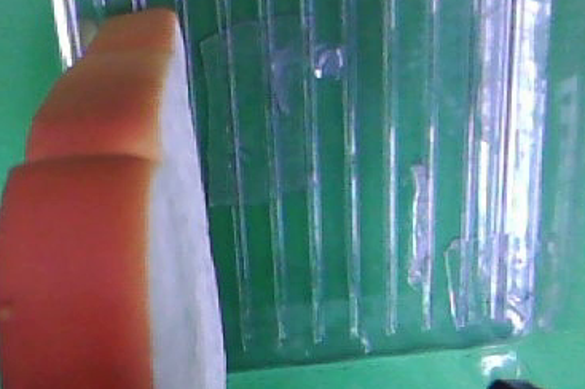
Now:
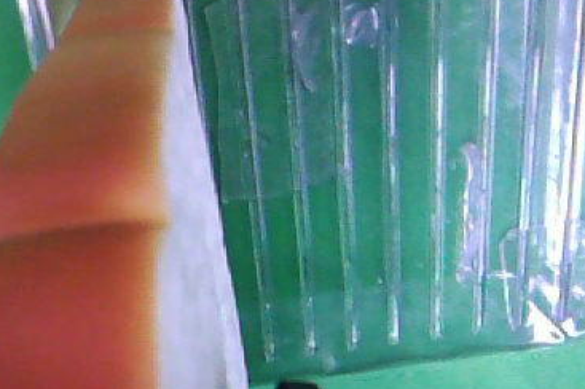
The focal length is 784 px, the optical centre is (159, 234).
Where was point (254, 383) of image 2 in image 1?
[231, 367]
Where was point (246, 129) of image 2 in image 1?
[231, 144]
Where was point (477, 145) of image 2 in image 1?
[424, 166]
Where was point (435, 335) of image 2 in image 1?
[390, 331]
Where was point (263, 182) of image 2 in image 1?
[245, 191]
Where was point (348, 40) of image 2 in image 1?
[316, 73]
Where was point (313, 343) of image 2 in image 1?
[284, 335]
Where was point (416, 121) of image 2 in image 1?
[373, 144]
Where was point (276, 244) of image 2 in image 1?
[254, 245]
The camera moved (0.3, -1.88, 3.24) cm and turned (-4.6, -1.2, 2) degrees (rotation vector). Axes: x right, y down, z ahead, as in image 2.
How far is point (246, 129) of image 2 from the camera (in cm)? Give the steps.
In image 1: (231, 144)
Lens distortion: small
Without the rotation = (231, 144) rotated by (4.6, 1.2, -2) degrees = (244, 76)
Disparity in y = 76 - 129 = -53 px
Pixels from centre = 76 - 234 = -158 px
Depth = (focal length * move down - pixels from centre * move ahead) / disparity = (784 * (-1.88) - (-158) * 3.24) / (-53) = (-1473.92 - (-511.92)) / (-53) = -962 / (-53) = 18.2 cm
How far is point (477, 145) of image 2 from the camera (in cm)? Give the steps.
In image 1: (424, 166)
Lens distortion: small
Without the rotation = (424, 166) rotated by (4.6, 1.2, -2) degrees = (442, 92)
Disparity in y = 92 - 145 = -53 px
Pixels from centre = 92 - 234 = -142 px
Depth = (focal length * move down - pixels from centre * move ahead) / disparity = (784 * (-1.88) - (-142) * 3.24) / (-53) = (-1473.92 - (-460.08)) / (-53) = -1013.84 / (-53) = 19.1 cm
